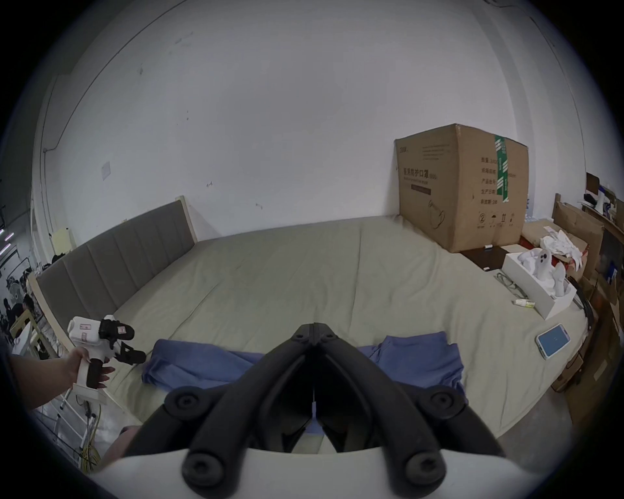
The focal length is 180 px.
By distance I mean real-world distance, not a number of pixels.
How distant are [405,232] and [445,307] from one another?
53.4 cm

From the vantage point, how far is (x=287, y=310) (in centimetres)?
47.3

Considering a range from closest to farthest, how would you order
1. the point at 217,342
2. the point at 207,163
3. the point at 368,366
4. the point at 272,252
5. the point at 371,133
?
the point at 368,366
the point at 217,342
the point at 272,252
the point at 371,133
the point at 207,163

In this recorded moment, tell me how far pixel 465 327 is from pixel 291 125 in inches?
48.32

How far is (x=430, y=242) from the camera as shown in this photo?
70.5cm

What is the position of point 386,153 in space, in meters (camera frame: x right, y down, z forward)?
(0.470, -0.603, 0.992)

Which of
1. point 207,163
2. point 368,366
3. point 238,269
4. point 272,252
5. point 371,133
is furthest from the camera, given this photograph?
point 207,163

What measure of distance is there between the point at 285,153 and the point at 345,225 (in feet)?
1.880

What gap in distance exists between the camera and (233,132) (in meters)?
0.961

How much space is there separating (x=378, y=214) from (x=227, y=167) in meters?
1.057

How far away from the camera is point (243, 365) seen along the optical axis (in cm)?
31.8

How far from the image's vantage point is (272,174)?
1.080 metres

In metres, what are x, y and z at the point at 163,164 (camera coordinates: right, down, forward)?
(-1.153, -0.663, 1.032)

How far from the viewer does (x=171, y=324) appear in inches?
17.45

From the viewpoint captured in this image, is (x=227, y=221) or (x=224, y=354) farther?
(x=227, y=221)

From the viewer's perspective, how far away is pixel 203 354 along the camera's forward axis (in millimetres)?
344

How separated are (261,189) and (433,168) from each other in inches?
38.75

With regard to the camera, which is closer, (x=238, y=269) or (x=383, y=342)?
(x=383, y=342)

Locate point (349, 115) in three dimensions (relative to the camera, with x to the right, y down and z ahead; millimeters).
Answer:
(229, -806, 905)

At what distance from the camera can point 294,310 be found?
467 mm

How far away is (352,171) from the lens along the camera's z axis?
1057 mm

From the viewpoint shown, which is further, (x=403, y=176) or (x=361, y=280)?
(x=403, y=176)

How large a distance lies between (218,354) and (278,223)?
3.161 feet
